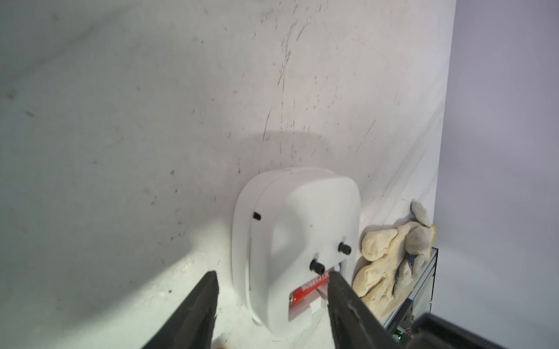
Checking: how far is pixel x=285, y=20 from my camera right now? 13.2 cm
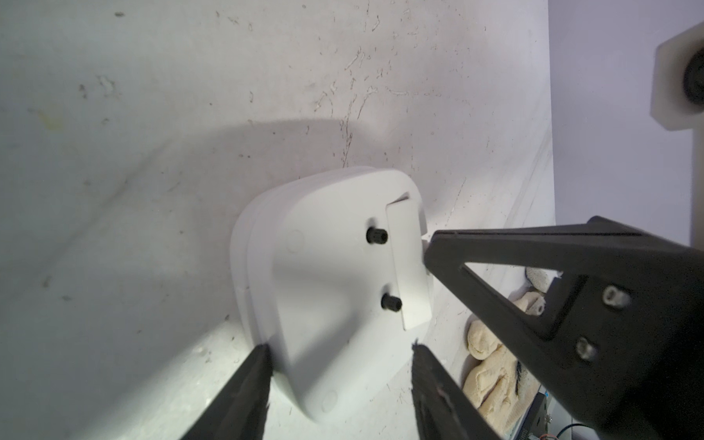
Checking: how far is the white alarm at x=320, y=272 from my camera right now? 9.4 cm
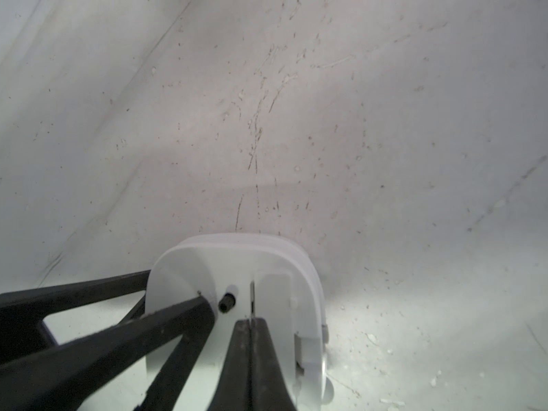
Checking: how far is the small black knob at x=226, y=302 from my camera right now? 10.2 cm
